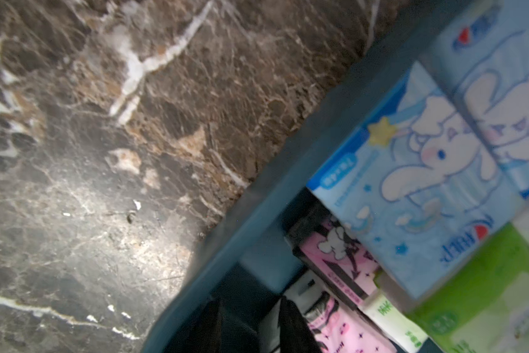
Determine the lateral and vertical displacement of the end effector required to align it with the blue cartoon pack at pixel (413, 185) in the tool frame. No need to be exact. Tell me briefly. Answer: That's 54 mm to the right and 58 mm up.
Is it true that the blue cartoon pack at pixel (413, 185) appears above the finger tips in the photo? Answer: Yes.
